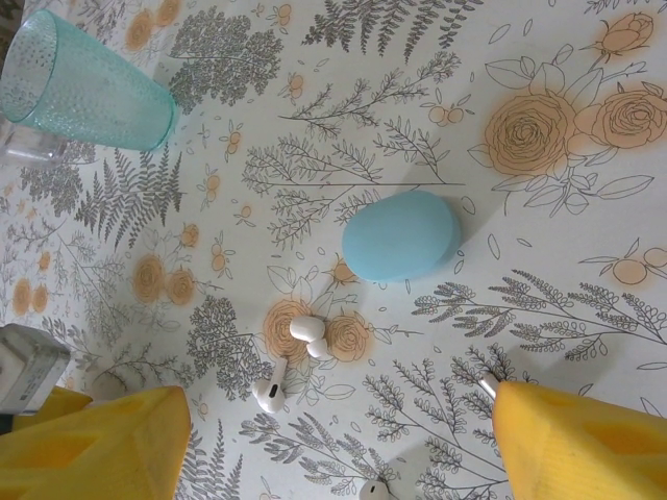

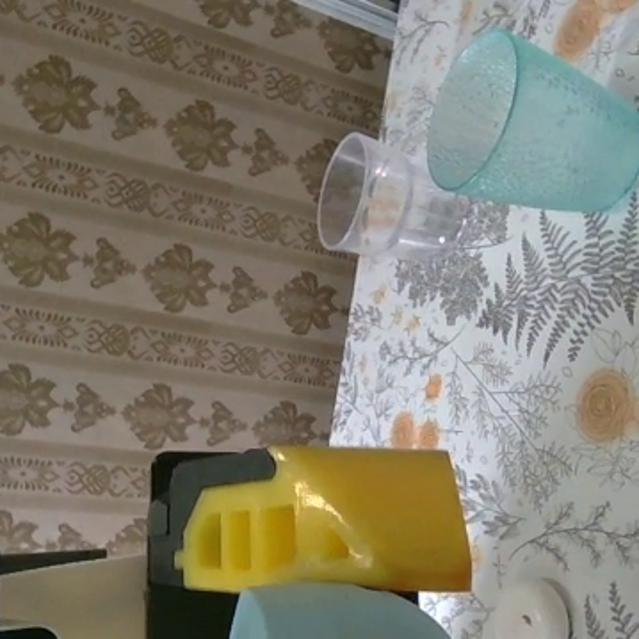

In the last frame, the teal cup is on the right.
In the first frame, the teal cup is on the left.
